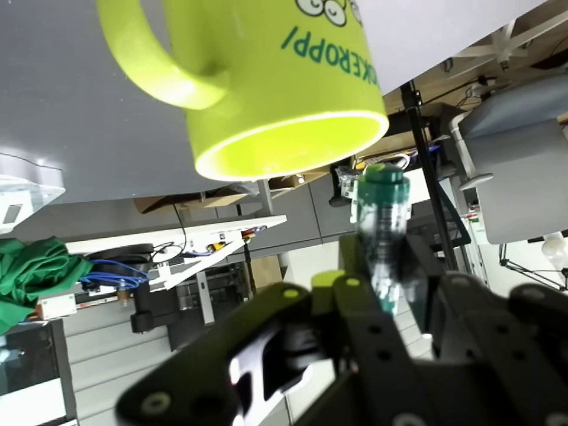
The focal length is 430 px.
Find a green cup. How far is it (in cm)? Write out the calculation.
Location: (267, 71)
Edges: (143, 90), (379, 90)
Apparent span = 379 - 143 = 236 px
Physical span ≈ 8.7 cm
Depth = focal length * physical span / apparent span = 430 * 8.7 / 236 = 15.9 cm
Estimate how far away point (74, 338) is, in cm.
260.5
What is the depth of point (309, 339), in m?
0.120
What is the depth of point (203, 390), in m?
0.086
